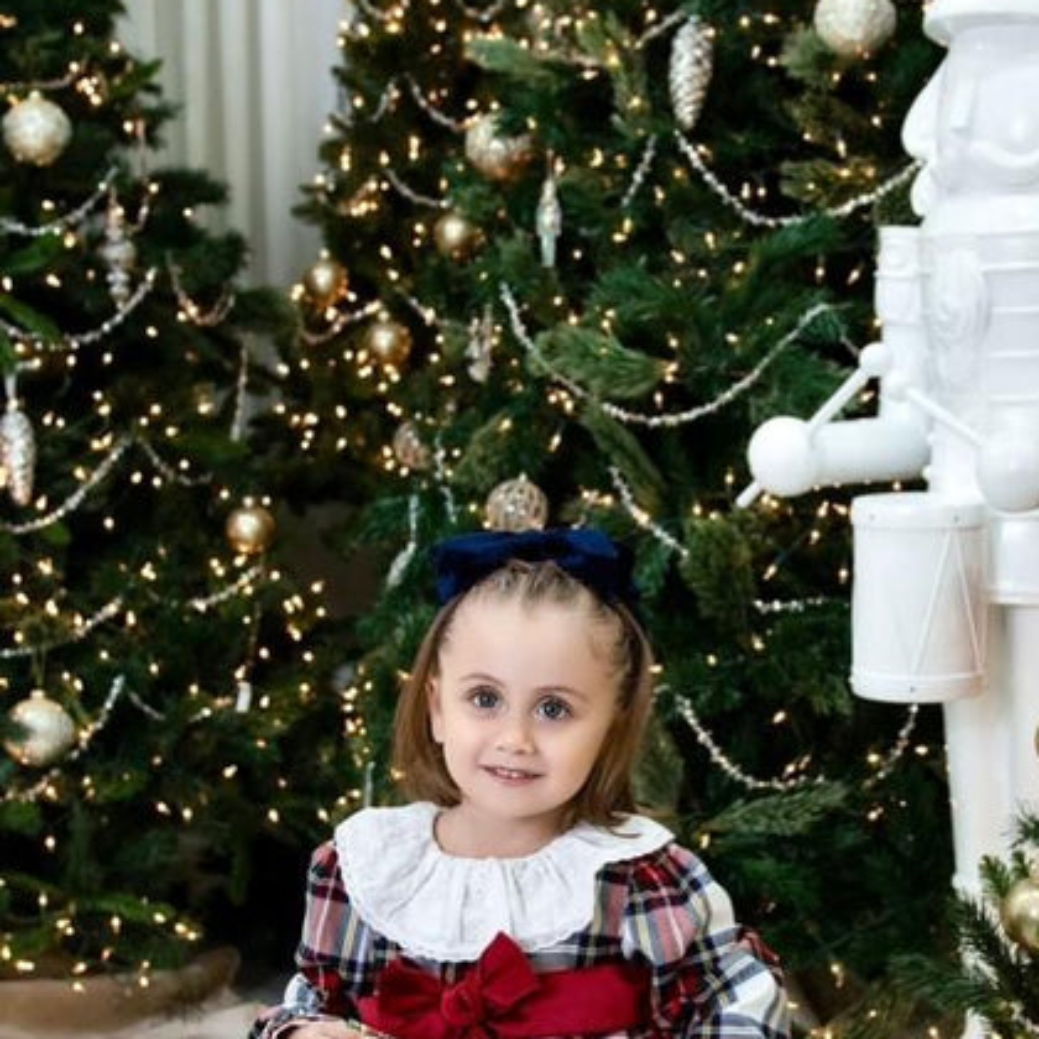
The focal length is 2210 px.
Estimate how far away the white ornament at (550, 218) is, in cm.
331.2
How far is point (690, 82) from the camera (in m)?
3.121
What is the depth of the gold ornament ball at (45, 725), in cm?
343.8
